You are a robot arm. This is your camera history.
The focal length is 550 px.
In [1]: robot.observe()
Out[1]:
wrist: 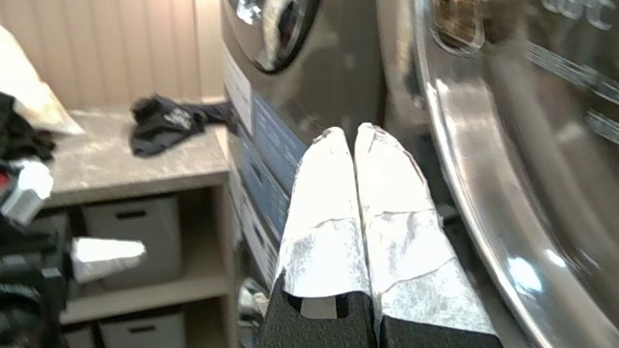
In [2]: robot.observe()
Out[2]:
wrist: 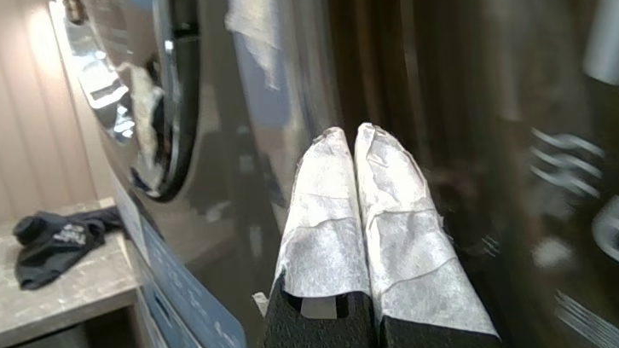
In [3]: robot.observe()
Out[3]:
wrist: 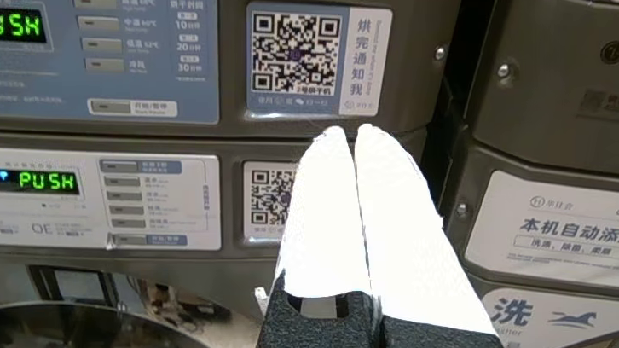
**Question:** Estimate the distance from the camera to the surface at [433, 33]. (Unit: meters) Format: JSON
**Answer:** {"estimate_m": 0.40}

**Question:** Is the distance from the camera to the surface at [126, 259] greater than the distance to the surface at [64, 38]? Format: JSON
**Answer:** {"estimate": true}

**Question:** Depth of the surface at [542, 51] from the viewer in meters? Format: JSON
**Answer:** {"estimate_m": 0.38}

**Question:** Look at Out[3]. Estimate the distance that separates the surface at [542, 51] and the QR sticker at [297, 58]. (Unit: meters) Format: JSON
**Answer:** {"estimate_m": 0.17}

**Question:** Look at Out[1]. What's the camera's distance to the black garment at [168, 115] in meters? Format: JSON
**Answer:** {"estimate_m": 1.46}

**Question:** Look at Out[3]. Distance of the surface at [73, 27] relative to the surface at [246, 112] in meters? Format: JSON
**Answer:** {"estimate_m": 0.13}

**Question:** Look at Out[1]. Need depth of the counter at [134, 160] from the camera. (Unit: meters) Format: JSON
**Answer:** {"estimate_m": 1.40}

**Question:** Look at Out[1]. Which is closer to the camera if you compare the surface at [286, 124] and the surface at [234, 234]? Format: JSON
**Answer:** {"estimate": "surface at [286, 124]"}

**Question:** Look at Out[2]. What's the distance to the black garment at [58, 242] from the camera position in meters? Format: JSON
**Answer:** {"estimate_m": 1.25}

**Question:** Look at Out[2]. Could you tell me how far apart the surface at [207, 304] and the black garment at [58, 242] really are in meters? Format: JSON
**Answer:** {"estimate_m": 0.86}

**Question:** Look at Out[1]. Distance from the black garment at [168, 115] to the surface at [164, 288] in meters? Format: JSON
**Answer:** {"estimate_m": 0.51}

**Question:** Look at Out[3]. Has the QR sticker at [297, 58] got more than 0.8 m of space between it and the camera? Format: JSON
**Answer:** {"estimate": false}

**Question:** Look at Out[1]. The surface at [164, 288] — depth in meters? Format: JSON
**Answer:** {"estimate_m": 1.60}

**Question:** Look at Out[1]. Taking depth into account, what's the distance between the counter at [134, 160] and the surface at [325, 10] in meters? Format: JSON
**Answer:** {"estimate_m": 0.96}

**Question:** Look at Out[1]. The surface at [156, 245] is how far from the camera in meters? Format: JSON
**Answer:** {"estimate_m": 1.52}

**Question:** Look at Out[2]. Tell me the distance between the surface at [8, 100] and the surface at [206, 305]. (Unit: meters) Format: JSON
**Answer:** {"estimate_m": 1.08}

